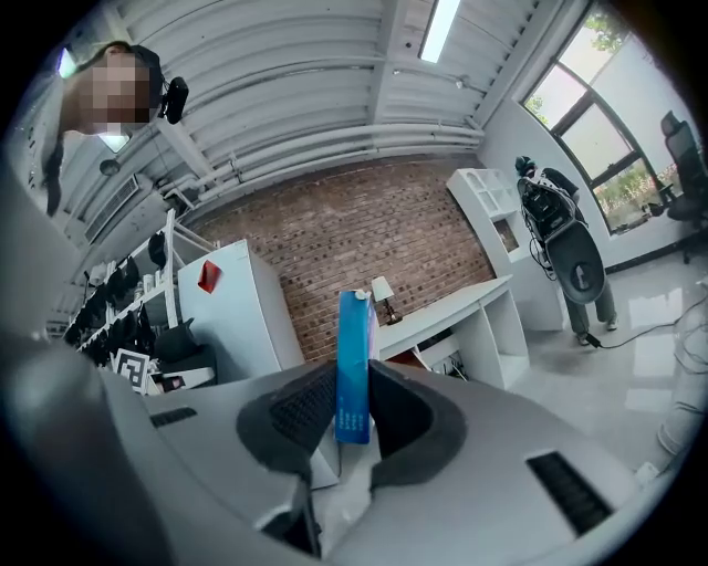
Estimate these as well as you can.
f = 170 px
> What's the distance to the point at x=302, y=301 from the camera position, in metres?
It's about 1.346 metres away.
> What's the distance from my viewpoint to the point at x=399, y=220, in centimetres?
157.9 centimetres, roughly.
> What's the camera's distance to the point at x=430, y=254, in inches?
60.3 inches, roughly.
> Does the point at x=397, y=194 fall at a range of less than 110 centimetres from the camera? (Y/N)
N
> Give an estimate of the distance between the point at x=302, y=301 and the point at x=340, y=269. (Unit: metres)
The distance is about 0.418 metres.
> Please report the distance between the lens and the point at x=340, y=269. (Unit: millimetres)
It's about 1427 millimetres away.
